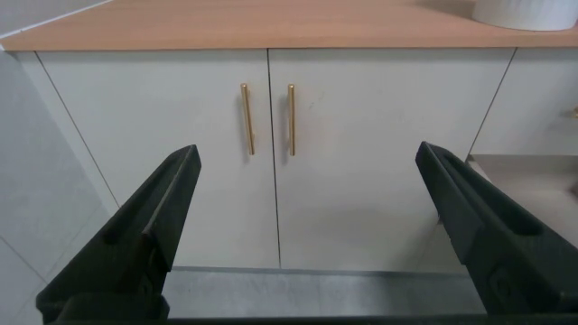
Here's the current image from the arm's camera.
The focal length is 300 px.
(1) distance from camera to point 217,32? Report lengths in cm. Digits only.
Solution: 48.2
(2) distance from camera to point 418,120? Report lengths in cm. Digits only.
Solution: 55.3
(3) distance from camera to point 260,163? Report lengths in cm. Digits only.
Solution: 63.4
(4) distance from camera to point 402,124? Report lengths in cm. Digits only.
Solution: 56.0
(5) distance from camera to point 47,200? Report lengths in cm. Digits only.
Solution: 58.4
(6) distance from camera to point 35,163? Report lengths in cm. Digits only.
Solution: 55.6
